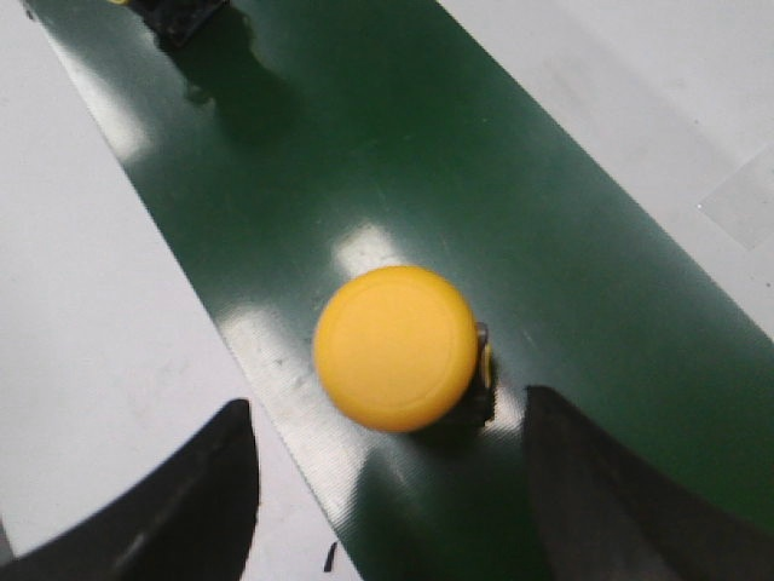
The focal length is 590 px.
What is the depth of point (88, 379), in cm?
30.9
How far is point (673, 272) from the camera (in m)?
0.198
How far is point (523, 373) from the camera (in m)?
0.198
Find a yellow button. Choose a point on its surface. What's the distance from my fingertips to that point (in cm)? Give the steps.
Where the fingertips would meet: at (398, 440), depth: about 11.7 cm
Yellow button: at (396, 339), depth: about 12.8 cm
Ahead = object depth - fingertip depth = 12.8 - 11.7 = 1.1 cm
Right of the fingertips: about 0.0 cm
Down from the fingertips: about -1.8 cm
Straight-line distance = sqrt(ahead^2 + right^2 + down^2) = sqrt(1.1^2 + 0.0^2 + (-1.8)^2) = 2.1 cm
